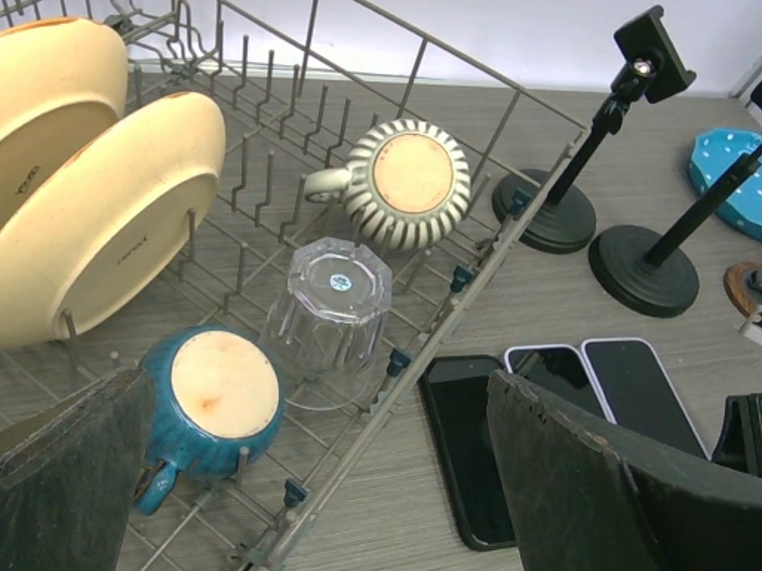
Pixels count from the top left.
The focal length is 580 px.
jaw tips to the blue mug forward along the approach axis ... 3 in
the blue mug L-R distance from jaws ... Left: 2 in
